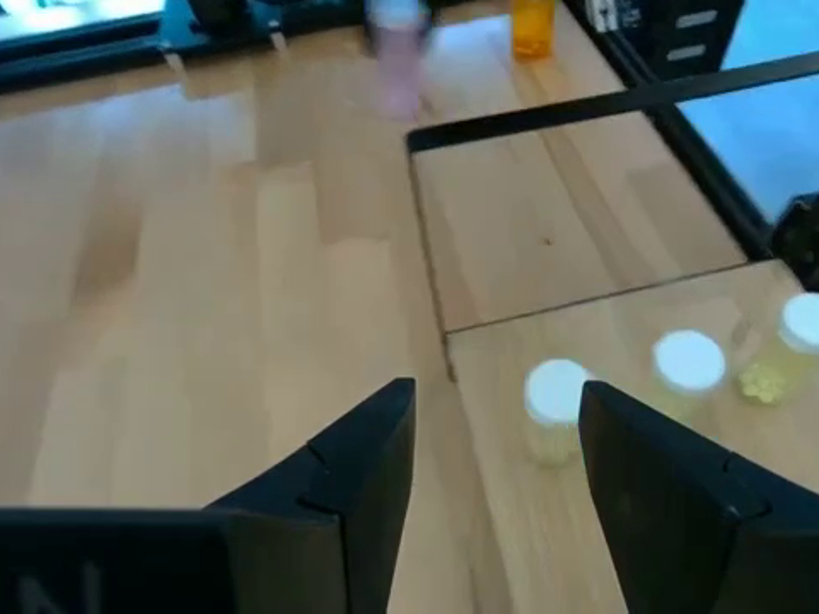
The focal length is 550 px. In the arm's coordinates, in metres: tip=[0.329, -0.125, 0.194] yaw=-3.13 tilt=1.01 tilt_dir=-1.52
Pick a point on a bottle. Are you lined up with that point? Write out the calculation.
Bottle: pixel (818, 326)
Spot straight below the gripper: (500, 585)
Offset right in the picture ≈ 0.132 m
Offset up in the picture ≈ 0.078 m
Picture right, in the arm's axes = (cos(yaw), sin(yaw)) = (cos(-3.13), sin(-3.13)) = (-1.000, -0.012)
Picture up, in the arm's axes = (-sin(yaw), cos(yaw)) = (0.012, -1.000)
Move = offset right · picture right + offset up · picture up = 0.132 · (-1.000, -0.012) + 0.078 · (0.012, -1.000) = (-0.131, -0.080) m
Goal = tip + move = (0.329, -0.125) + (-0.131, -0.080) = (0.198, -0.205) m
Length of the move = √((-0.131)² + (-0.080)²) = 0.153 m
Lined up (within 0.02 m)? 0.153 ≥ 0.02, so no
